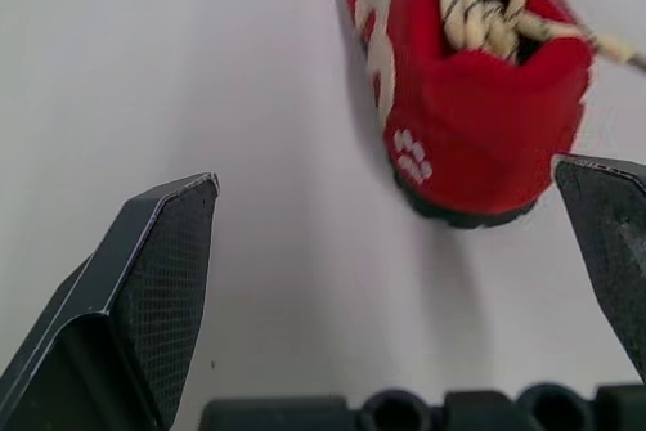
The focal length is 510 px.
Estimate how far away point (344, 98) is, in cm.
19.1
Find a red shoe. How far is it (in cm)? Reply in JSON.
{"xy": [479, 98], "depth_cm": 12.1}
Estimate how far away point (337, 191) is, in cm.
17.1
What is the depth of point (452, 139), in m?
0.133
